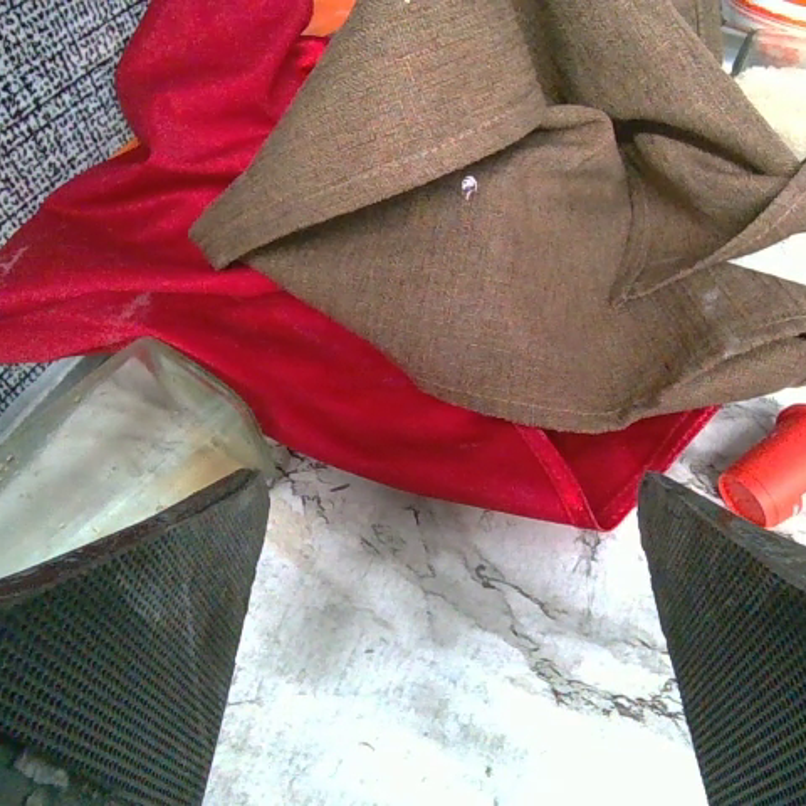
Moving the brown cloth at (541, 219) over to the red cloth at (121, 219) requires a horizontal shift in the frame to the left.
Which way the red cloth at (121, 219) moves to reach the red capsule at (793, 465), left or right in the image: right.
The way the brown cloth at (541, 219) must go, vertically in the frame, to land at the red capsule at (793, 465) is down.
